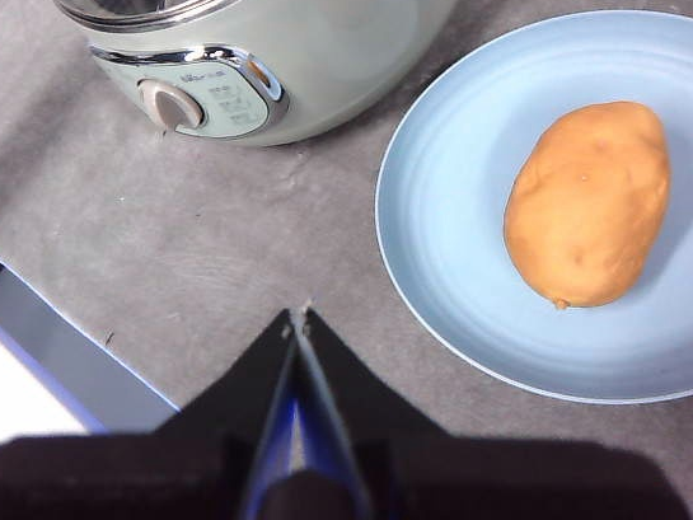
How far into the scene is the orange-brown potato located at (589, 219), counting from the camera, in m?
0.233 m or so.
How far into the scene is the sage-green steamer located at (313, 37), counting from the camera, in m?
0.287 m or so.
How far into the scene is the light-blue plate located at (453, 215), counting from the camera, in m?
0.315 m or so.
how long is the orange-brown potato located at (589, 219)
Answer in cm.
About 9.3 cm.
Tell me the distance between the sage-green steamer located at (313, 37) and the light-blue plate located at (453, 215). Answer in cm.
The distance is about 12.2 cm.
